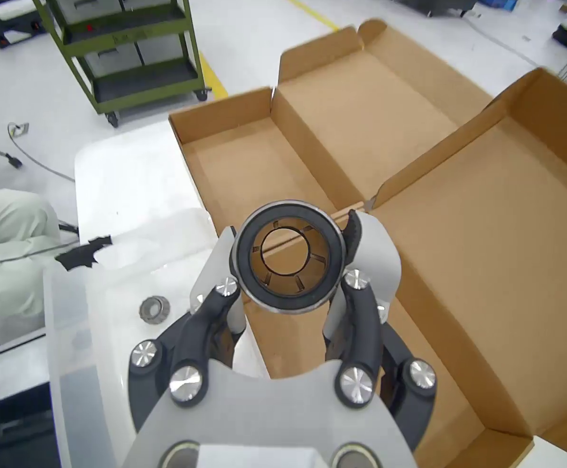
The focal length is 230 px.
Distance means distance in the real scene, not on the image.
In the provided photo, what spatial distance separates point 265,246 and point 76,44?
139.9 centimetres

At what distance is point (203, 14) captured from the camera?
78.96 inches

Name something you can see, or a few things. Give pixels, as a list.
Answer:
- bearing ring (290, 301)

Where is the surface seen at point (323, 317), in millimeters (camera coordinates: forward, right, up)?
(315, 54, -116)

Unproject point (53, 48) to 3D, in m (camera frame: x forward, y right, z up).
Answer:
(1.638, -1.942, 1.560)

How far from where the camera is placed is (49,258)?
1.741 ft

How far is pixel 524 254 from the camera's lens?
22.6cm

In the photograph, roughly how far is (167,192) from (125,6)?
143.1 centimetres

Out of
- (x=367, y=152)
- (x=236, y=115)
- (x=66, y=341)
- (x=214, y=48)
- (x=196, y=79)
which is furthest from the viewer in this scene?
(x=214, y=48)

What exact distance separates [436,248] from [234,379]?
284 millimetres

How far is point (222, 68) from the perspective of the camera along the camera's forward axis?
1604mm

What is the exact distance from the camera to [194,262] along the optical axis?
34.8cm

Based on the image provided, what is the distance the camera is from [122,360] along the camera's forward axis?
289mm

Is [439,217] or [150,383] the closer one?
[150,383]

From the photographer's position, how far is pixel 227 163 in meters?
0.428

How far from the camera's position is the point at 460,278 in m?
0.251

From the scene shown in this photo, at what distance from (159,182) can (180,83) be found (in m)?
1.210

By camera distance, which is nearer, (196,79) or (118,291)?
(118,291)
